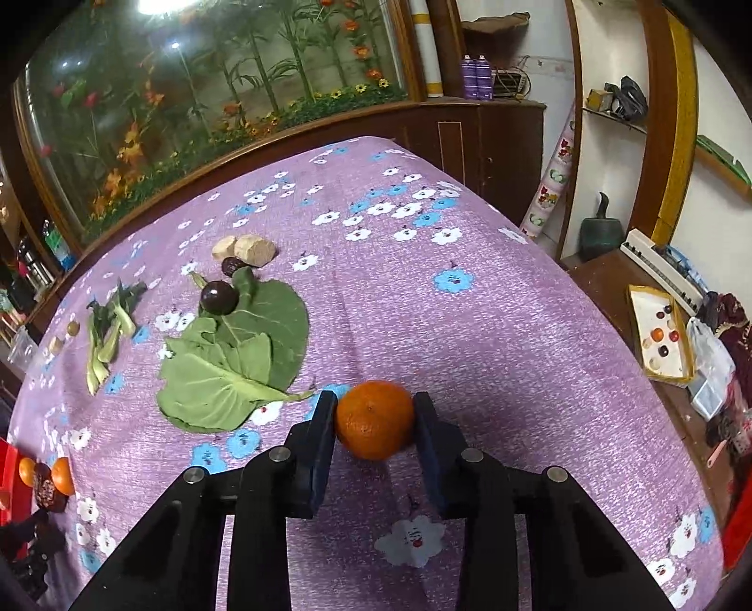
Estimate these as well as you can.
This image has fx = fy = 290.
Turned a quarter turn counterclockwise, would the dark round fruit at <220, 295> sit above the orange at <374, 419> in the picture?
(A) no
(B) yes
A

If the dark round fruit at <220, 295> were pushed directly toward the centre of the photo, which way would it move in the image, right or left?
(A) right
(B) left
A

If the orange at <374, 419> is ranked as more distant from the camera than the dark round fruit at <220, 295>, is that ranking wrong or correct?
(A) wrong
(B) correct
A

